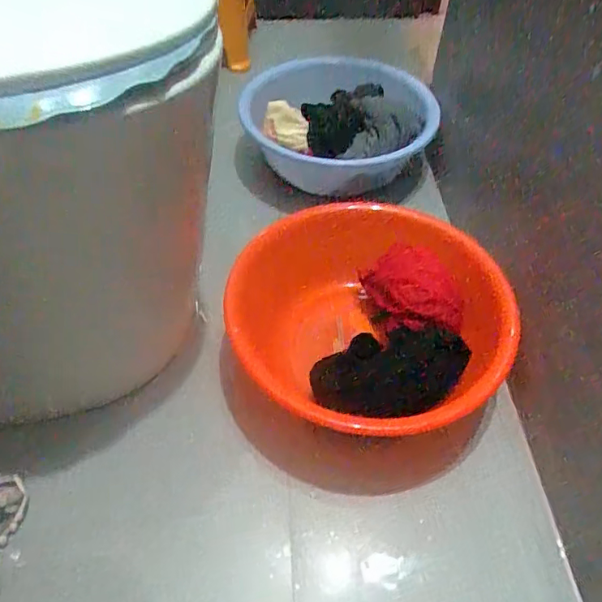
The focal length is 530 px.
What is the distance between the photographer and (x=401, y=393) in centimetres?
63.5

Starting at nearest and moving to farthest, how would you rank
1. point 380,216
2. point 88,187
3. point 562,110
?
point 88,187
point 380,216
point 562,110

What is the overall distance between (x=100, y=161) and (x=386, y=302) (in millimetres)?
405

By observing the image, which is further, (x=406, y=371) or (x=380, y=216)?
(x=380, y=216)

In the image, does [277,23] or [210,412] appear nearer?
[210,412]

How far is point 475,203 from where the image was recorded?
1002 millimetres

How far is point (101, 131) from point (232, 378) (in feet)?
1.111

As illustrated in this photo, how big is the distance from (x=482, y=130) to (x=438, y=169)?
95 millimetres

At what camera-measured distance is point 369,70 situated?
103.5 centimetres

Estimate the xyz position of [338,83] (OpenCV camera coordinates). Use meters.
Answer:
(0.074, -0.424, 1.032)

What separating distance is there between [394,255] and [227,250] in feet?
1.099

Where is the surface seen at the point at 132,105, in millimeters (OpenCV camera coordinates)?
(-127, -148, 400)

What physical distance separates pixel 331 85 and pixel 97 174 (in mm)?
657

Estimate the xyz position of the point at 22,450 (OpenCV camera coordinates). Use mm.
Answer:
(-328, 176, 622)

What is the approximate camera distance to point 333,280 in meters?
0.774

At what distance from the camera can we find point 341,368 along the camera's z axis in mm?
644

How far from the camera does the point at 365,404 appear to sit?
0.640 meters

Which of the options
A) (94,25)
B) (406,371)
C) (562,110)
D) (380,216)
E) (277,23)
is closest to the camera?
(94,25)

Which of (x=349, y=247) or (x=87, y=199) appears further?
(x=349, y=247)

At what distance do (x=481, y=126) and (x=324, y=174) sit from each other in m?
0.283

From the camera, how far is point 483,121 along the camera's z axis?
882 mm

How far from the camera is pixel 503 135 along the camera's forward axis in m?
0.894

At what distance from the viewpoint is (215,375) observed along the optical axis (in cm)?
67.2
